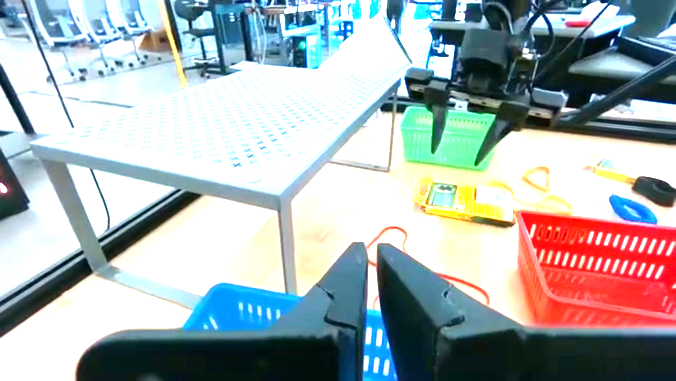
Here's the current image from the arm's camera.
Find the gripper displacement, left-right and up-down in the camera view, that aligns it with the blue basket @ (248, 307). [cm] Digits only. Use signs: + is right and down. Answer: (-7.4, +9.8)
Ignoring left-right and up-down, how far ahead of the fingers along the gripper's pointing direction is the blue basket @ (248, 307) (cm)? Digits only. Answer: 9.7
